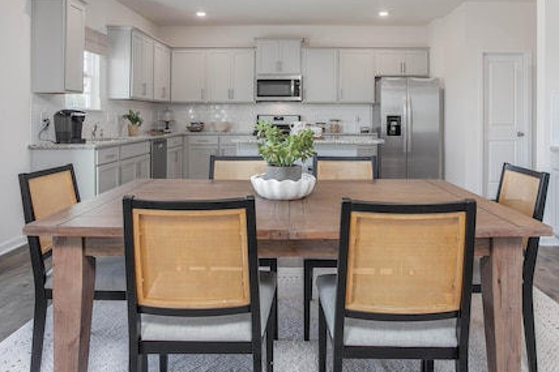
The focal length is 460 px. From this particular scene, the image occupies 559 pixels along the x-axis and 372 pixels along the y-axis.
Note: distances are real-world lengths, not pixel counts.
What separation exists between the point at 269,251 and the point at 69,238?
2.22ft

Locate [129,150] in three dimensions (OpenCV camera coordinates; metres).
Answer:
(-1.57, -0.38, 4.90)

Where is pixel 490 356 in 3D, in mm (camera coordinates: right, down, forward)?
(739, 597, 1593)

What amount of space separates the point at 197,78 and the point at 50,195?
5197 mm

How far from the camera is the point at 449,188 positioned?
2327 mm

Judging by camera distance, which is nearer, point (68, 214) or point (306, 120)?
point (68, 214)

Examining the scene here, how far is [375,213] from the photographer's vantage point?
4.28 ft

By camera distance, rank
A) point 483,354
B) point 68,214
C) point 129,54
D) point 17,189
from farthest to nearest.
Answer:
point 129,54 > point 17,189 > point 483,354 > point 68,214

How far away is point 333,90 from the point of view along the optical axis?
6.84 meters

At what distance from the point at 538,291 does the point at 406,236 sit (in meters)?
2.09

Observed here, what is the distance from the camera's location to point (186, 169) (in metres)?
7.01

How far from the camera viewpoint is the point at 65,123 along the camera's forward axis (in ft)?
13.9

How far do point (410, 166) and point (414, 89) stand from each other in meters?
1.09

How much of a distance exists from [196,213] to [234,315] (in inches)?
15.2

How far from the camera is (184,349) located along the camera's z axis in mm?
1479

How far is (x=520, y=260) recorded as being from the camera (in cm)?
151

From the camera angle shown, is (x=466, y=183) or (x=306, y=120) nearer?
(x=466, y=183)

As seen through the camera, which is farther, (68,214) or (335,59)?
(335,59)

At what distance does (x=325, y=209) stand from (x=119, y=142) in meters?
3.32

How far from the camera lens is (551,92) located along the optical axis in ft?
12.6

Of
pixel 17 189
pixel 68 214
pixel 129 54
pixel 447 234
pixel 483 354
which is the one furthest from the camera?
pixel 129 54

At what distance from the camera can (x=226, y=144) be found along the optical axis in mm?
6924

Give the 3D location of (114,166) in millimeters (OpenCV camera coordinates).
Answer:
(-1585, -194, 4485)
